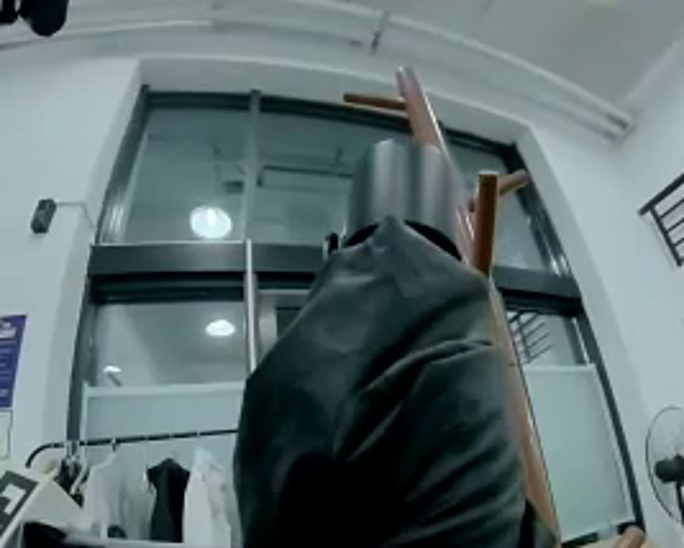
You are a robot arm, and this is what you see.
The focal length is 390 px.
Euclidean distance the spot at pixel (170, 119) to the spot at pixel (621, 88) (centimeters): 445
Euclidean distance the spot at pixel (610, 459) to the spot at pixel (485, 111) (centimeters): 325
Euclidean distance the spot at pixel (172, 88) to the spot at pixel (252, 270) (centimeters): 204
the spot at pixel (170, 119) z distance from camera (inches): 124
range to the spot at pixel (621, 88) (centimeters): 379
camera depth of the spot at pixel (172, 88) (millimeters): 3232
